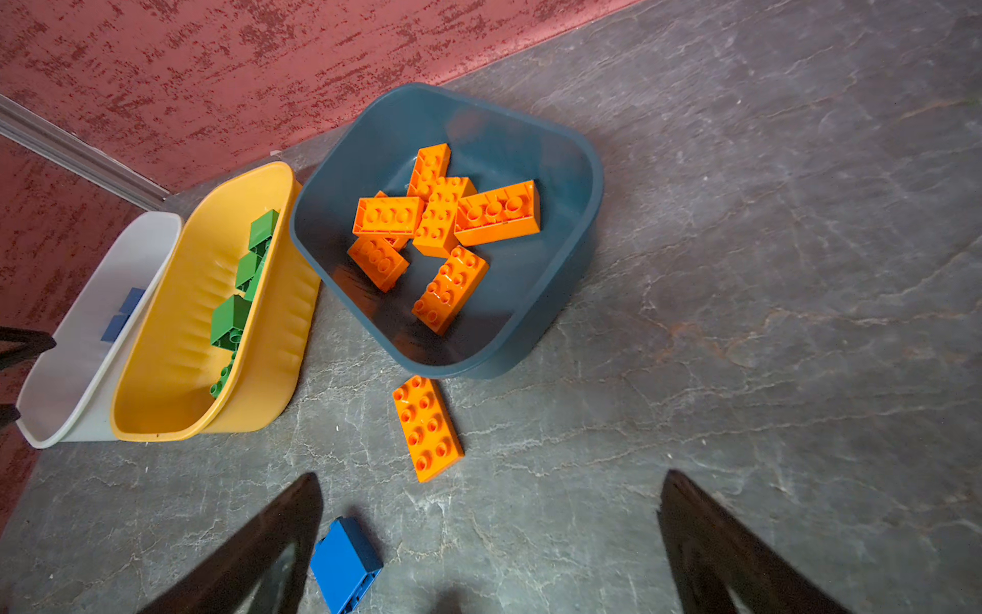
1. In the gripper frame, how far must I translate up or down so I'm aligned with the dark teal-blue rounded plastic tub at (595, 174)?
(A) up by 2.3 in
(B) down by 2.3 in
(A)
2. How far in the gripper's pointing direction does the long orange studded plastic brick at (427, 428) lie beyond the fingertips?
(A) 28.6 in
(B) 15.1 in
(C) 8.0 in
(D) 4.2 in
(D)
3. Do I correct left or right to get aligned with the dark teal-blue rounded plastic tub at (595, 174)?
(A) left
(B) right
(B)
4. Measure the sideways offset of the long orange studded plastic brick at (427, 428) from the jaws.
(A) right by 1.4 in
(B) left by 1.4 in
(B)
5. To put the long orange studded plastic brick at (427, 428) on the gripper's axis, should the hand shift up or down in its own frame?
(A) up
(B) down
(B)
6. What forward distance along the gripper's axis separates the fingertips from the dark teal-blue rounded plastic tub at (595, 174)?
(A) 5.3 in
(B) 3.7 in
(A)
